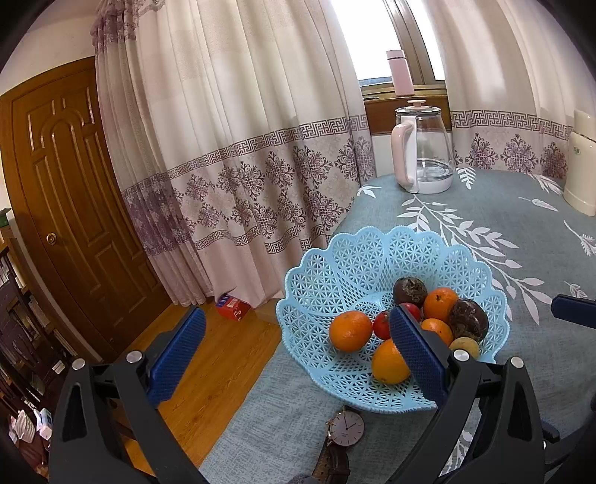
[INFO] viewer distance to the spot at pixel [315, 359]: 17 cm
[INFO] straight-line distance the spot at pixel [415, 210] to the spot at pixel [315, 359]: 34 cm
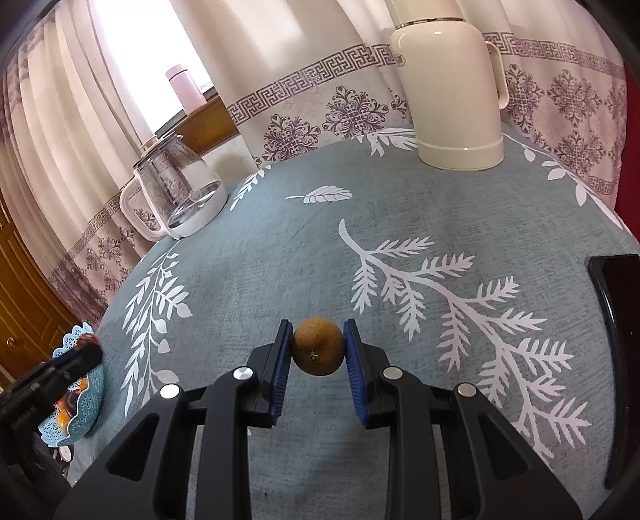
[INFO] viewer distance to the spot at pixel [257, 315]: 20 cm
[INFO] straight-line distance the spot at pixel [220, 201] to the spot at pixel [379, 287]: 39 cm
